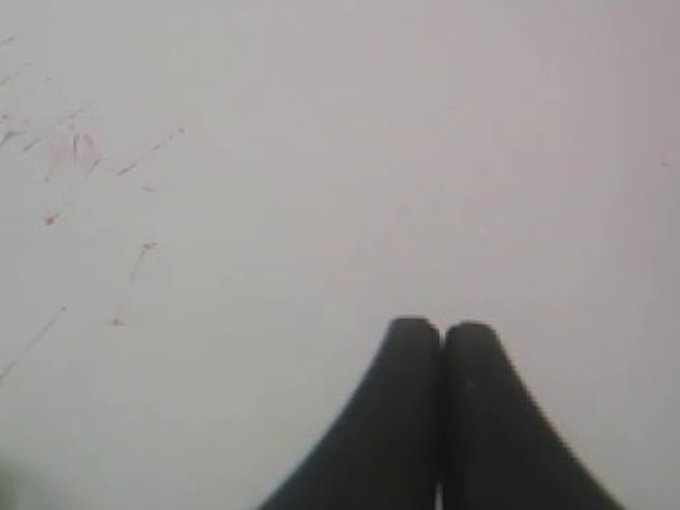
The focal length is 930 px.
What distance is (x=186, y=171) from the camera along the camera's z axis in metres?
0.38

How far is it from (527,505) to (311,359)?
0.24 m

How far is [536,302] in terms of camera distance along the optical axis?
335 mm

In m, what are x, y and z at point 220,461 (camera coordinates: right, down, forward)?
(-0.034, 0.060, 0.290)

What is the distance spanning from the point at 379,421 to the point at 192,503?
7.99 inches

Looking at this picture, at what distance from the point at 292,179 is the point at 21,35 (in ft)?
0.53

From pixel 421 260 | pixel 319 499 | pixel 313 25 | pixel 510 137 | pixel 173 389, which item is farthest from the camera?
pixel 313 25

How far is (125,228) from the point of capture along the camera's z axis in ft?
1.17

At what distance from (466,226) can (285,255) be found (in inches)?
2.80

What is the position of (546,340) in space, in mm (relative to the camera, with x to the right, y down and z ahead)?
(71, 30, 323)

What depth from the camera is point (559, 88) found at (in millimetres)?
430

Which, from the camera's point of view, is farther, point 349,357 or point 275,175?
point 275,175

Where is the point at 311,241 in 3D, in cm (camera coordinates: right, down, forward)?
(-1.1, -0.5, 35.4)

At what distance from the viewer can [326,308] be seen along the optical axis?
0.33 metres

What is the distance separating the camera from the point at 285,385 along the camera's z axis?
12.14 inches

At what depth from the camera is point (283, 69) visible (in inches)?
17.00

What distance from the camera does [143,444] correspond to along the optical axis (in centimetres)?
29.4

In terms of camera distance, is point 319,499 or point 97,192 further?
point 97,192

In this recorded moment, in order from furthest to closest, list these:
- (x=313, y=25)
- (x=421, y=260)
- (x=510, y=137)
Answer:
(x=313, y=25) > (x=510, y=137) > (x=421, y=260)

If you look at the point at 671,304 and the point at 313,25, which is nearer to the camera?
the point at 671,304

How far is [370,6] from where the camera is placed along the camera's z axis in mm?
474

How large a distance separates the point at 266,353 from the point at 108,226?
3.31 inches
